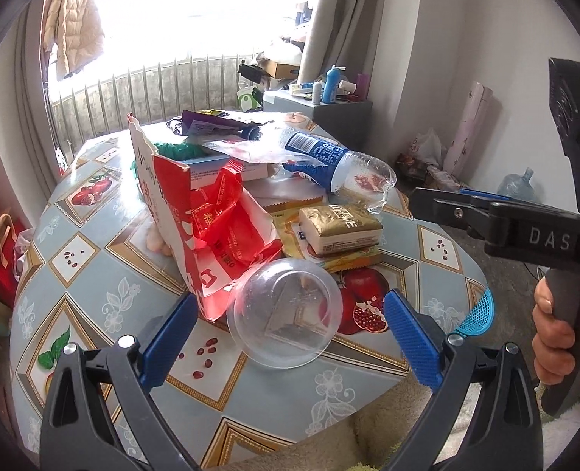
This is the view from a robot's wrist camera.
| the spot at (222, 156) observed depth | 27.3 centimeters |
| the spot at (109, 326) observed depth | 15.2 centimeters |
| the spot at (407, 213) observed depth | 30.2 centimeters |
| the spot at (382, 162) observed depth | 25.5 centimeters |
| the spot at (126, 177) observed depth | 31.1 centimeters |
